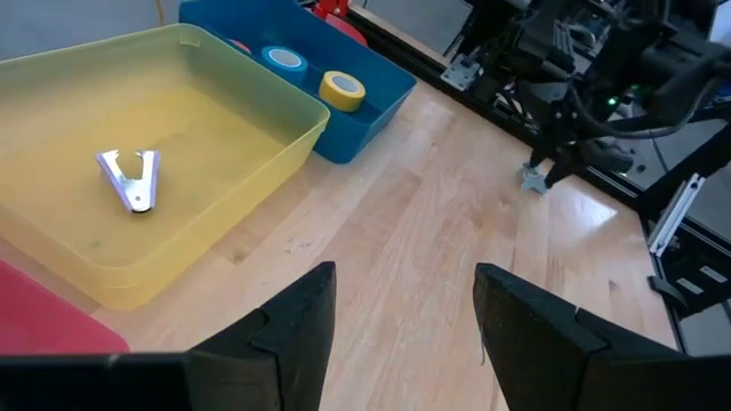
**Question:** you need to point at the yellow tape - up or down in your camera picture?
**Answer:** up

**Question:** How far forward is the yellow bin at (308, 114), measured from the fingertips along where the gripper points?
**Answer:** 30.0 centimetres

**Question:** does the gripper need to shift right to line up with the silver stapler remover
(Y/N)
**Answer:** N

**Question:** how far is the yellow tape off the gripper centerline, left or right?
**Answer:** left 4.9 centimetres

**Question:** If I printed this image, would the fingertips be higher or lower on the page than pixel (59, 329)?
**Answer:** higher

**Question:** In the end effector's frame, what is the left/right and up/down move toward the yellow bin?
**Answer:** left 7.4 centimetres; up 1.6 centimetres

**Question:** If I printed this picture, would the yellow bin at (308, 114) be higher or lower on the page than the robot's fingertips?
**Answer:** higher

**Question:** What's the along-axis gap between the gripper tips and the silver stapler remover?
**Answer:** 17.8 centimetres

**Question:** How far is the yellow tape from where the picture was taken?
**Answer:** 49.6 centimetres

